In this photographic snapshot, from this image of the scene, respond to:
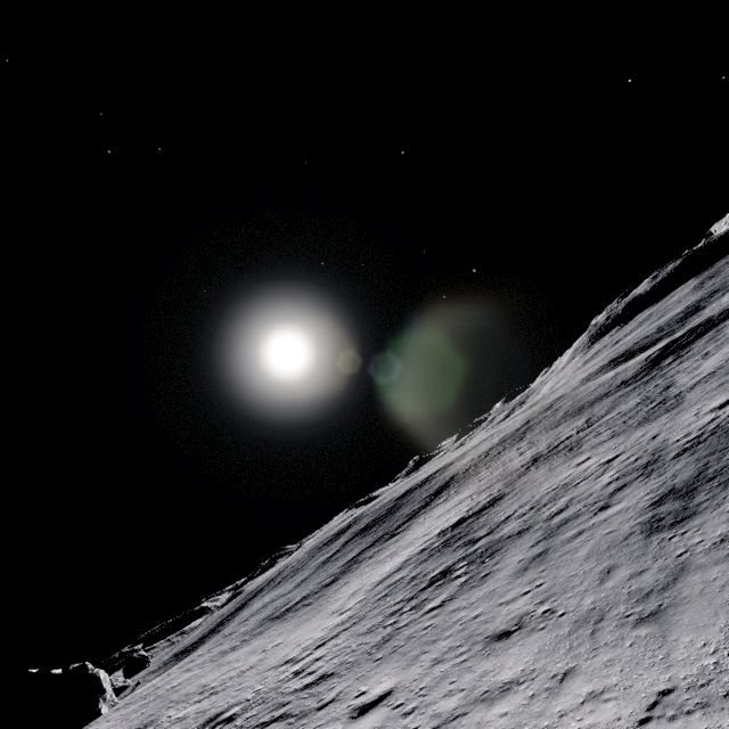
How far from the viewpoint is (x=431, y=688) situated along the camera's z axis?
10.3m

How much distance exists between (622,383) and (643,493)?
94.2 ft

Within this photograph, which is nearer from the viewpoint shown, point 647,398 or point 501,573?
point 501,573

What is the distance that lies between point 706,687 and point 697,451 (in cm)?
1173

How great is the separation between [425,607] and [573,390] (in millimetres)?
53585

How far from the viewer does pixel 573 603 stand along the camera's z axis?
10.2 meters

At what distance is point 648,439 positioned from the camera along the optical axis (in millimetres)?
19234

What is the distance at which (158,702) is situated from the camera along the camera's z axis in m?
31.0

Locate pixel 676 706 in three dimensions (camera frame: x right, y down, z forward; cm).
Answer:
(496, 545, 581)

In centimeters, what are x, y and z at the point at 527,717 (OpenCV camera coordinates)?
(328, 707, 731)

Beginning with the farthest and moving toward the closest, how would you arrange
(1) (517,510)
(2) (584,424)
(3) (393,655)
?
(2) (584,424)
(1) (517,510)
(3) (393,655)

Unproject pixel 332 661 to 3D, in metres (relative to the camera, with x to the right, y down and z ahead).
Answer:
(-1.54, 14.07, 17.28)

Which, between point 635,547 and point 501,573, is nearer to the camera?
point 635,547

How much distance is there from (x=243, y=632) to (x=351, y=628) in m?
29.0

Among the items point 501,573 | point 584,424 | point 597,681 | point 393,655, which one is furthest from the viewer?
point 584,424

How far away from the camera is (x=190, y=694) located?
28.2m

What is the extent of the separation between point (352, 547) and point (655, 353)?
4451cm

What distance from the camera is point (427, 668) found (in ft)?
37.8

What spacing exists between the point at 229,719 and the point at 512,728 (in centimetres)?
1716

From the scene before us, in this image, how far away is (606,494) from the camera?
16125 millimetres

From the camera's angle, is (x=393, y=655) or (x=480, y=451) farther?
(x=480, y=451)

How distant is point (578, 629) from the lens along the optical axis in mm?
9055

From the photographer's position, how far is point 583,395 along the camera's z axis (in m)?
44.0
